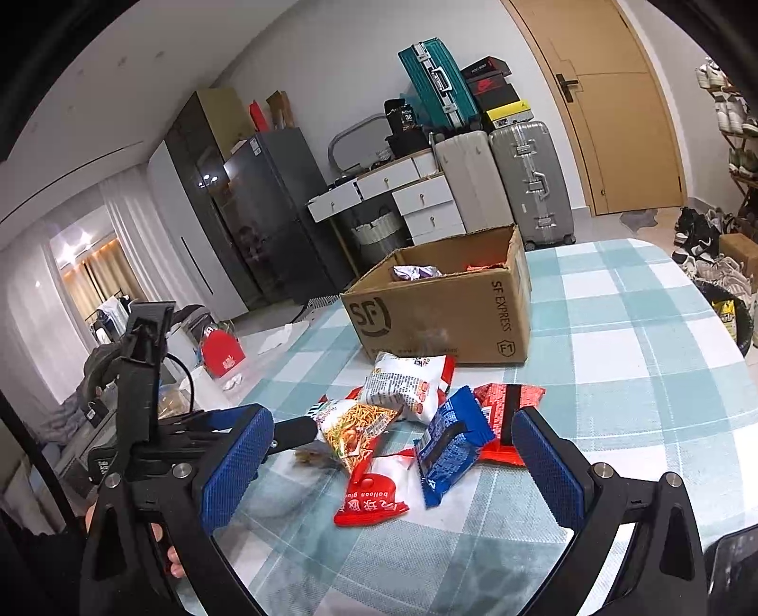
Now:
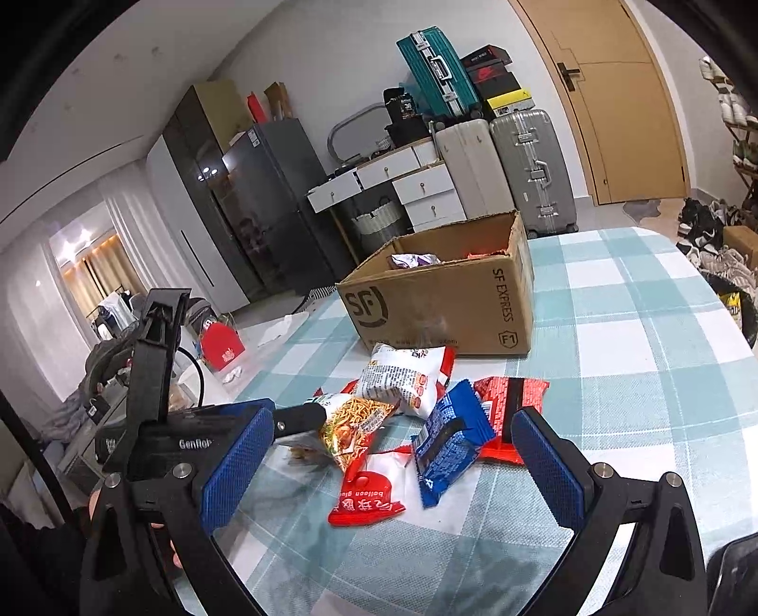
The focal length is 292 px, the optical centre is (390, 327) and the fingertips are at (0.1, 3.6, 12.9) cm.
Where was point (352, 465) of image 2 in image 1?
[358, 467]
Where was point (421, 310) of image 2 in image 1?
[423, 321]
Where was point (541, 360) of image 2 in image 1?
[538, 368]
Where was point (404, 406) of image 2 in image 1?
[406, 412]
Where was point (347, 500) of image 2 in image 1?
[353, 501]
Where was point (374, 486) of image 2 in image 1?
[379, 487]
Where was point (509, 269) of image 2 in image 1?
[508, 282]
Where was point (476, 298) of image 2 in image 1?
[476, 310]
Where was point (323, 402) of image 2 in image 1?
[329, 407]
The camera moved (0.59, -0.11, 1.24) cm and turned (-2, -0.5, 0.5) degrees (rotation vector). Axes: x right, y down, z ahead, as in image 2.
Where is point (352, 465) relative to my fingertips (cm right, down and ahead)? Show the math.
In image 1: (358, 467)
Lens distortion: small
Corrected for the turn = (358, 467) rotated by (2, 0.5, -0.5) degrees = (362, 455)
Parallax in x = 362 - 352 = 10 px
Pixels from centre = 362 - 390 = -28 px
Depth = (focal length * move right - pixels from centre * move ahead) / parallax = (292 * 0.59 - (-28) * 1.24) / 10 = (172.28 - (-34.72)) / 10 = 207 / 10 = 20.7 cm
Right of the camera: about -3.0 cm
Down from the camera: about 10.7 cm
Offset = (right, down, depth) - fingertips = (-3.0, 10.7, 20.7) - (0.1, 3.6, 12.9) = (-3.1, 7.1, 7.8) cm
Would the fingertips close on that exact spot? no
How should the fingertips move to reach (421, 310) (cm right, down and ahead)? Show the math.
In image 1: (423, 321)
Lens distortion: small
Corrected for the turn = (423, 321) rotated by (2, 0.5, -0.5) degrees = (426, 310)
Parallax in x = 426 - 421 = 5 px, too small to triangulate
Depth: about 28.7 cm
Right of the camera = (x - centre x) * depth / focal length = (421 - 390) * 28.7 / 292 = 3.0 cm
Down from the camera = (y - centre y) * depth / focal length = (310 - 327) * 28.7 / 292 = -1.7 cm
Offset = (right, down, depth) - fingertips = (3.0, -1.7, 28.7) - (0.1, 3.6, 12.9) = (2.9, -5.3, 15.8) cm
Would the fingertips close on that exact spot? no
